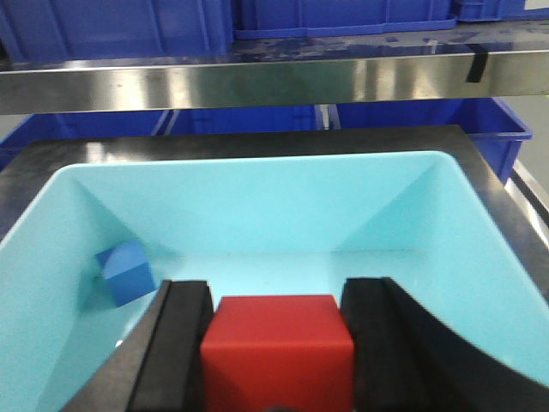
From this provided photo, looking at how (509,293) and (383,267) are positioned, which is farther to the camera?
(383,267)

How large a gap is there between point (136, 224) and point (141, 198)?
0.028m

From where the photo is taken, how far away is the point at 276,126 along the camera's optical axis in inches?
53.14

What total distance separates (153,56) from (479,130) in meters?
1.015

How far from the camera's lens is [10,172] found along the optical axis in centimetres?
54.8

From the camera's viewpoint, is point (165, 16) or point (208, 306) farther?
point (165, 16)

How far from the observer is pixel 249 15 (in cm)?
67.3

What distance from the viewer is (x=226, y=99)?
56.4 centimetres

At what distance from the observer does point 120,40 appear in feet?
1.928

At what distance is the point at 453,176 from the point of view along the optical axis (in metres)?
0.325

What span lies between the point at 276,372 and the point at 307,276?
0.283 meters

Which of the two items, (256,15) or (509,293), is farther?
(256,15)

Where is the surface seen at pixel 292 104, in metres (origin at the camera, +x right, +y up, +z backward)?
(0.022, 0.118, -0.567)

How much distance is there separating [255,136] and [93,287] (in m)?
0.306

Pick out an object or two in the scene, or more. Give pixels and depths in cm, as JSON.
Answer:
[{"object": "light-blue tub", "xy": [258, 202], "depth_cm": 36.9}, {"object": "red cube", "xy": [276, 352], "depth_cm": 9.2}, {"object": "small blue cube", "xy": [125, 270], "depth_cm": 34.2}]

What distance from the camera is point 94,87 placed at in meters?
0.561

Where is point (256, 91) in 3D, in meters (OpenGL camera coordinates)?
(-0.024, 0.133, -0.557)

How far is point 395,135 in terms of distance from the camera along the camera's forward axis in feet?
1.903
